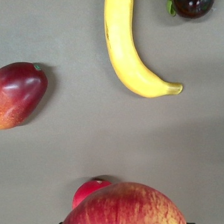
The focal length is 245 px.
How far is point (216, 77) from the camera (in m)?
0.368
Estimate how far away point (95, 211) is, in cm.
12.5
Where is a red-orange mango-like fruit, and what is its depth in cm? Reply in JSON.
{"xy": [10, 94], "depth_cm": 32.4}
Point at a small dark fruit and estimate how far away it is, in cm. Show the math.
Position in the image: (190, 3)
Endpoints: (174, 6), (211, 6)
Apparent span = 211 - 174 = 37 px
True span ≈ 4.6 cm
Depth = focal length * true span / apparent span = 245 * 4.6 / 37 = 30.5 cm
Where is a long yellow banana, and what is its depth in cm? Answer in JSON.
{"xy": [126, 53], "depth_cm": 32.2}
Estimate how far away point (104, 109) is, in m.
0.385
